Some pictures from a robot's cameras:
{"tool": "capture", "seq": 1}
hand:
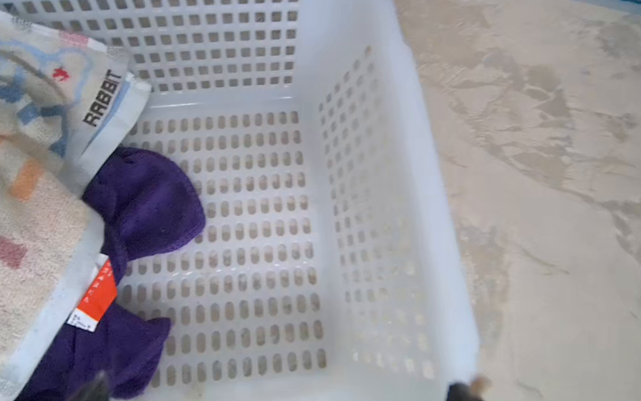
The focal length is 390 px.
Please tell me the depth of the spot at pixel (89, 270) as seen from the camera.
Roughly 207 millimetres.
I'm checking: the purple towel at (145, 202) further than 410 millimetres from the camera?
No
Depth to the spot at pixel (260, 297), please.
Somewhere near 273 millimetres.
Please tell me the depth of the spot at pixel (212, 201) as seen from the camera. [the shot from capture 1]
The depth is 281 millimetres.
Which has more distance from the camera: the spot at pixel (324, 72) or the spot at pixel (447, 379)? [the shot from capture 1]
My answer is the spot at pixel (324, 72).
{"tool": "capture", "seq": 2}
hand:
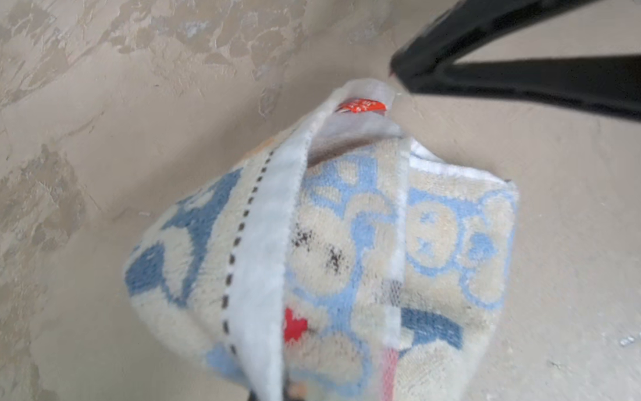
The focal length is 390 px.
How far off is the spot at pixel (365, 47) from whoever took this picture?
Depth: 264 millimetres.
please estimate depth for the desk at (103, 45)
Maybe 297 millimetres.
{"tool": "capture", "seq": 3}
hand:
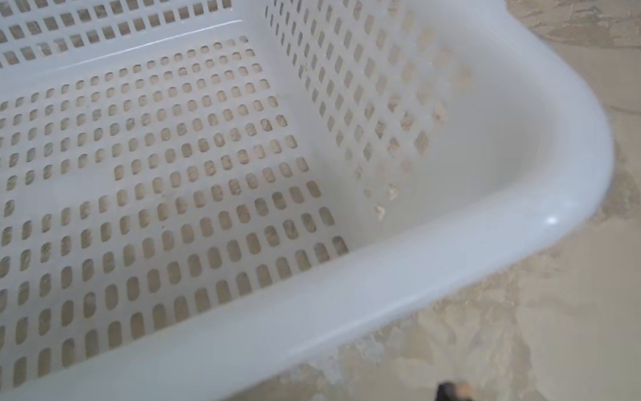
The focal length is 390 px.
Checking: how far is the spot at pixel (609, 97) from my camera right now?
Estimated at 252 millimetres.
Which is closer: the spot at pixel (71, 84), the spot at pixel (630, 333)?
The closer one is the spot at pixel (630, 333).
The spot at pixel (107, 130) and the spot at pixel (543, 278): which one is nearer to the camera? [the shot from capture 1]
The spot at pixel (107, 130) is nearer.
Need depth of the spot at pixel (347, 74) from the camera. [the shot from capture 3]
I'd estimate 188 millimetres.
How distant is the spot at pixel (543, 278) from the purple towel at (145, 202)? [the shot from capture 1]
I get 286 millimetres.
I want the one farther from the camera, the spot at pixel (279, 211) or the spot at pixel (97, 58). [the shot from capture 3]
The spot at pixel (97, 58), it's more distant.
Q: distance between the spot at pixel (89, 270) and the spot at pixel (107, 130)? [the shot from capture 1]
Somewhere around 98 millimetres.
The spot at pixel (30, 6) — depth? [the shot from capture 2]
Roughly 317 millimetres from the viewpoint.
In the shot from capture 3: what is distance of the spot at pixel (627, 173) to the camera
It's 225 millimetres away.
